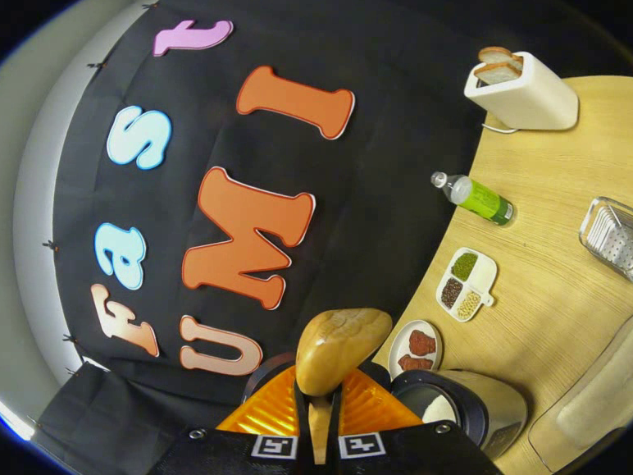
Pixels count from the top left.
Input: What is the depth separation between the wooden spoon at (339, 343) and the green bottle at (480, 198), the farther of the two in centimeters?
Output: The depth of the green bottle at (480, 198) exceeds that of the wooden spoon at (339, 343) by 32.2 cm.
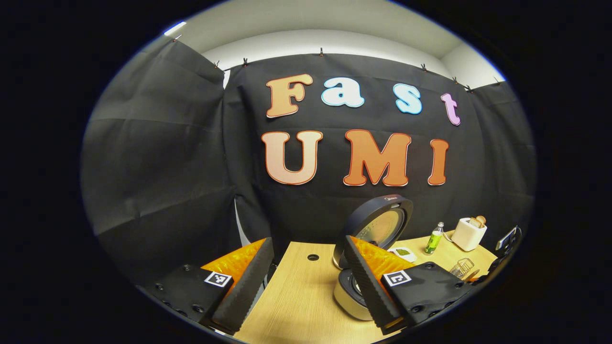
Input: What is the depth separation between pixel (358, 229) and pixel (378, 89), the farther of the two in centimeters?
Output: The depth of pixel (378, 89) exceeds that of pixel (358, 229) by 37.2 cm.
